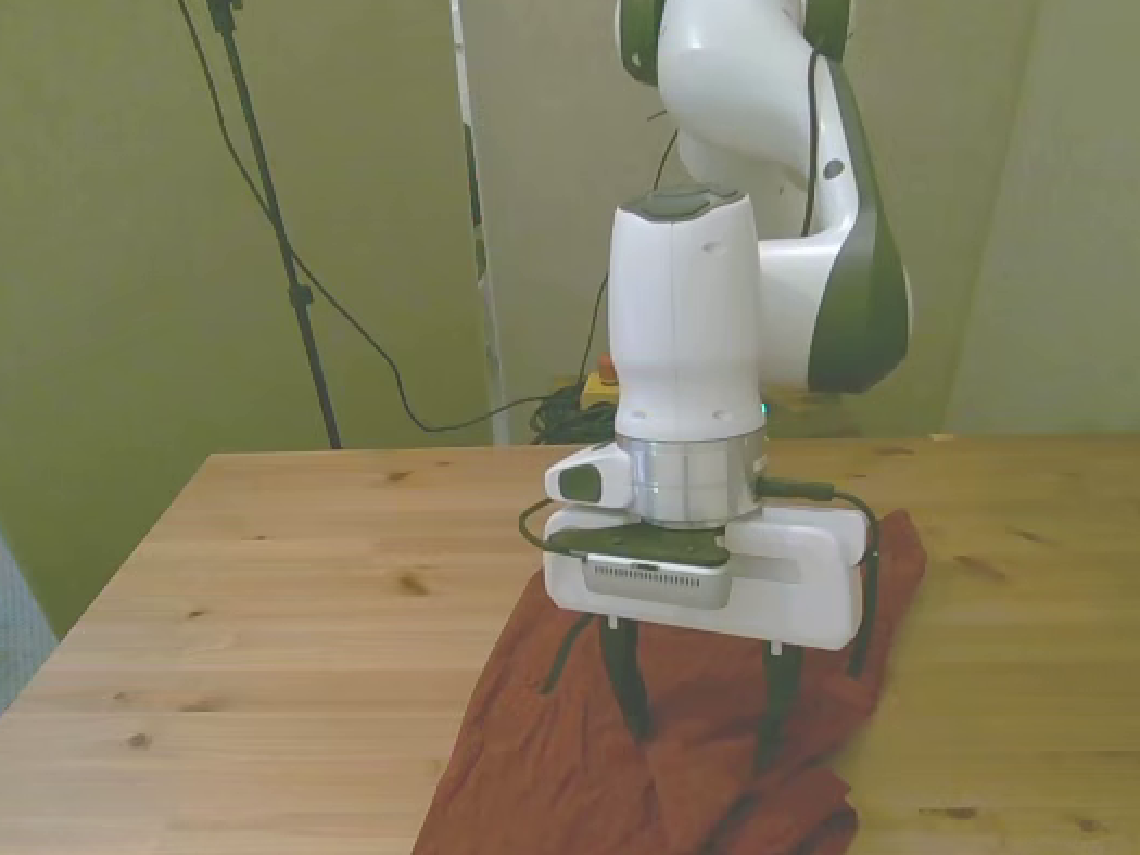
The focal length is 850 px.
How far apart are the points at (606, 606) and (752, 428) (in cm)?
15.0
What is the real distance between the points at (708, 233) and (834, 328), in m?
0.113
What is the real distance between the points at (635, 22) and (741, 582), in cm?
53.6
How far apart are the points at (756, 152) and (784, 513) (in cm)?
30.9
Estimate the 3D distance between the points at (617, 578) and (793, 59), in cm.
37.7
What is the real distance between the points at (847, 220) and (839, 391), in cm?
10.7
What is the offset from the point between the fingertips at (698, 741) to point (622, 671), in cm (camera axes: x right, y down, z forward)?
-5.1, -4.7, -0.2
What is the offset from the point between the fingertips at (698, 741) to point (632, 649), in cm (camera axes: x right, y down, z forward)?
-4.4, -6.2, -0.9
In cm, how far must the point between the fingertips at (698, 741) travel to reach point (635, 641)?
8.0
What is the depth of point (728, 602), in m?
0.506
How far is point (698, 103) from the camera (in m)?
0.621
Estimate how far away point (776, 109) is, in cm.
59.2
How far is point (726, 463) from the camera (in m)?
0.468
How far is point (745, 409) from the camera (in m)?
0.470
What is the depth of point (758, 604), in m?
0.497
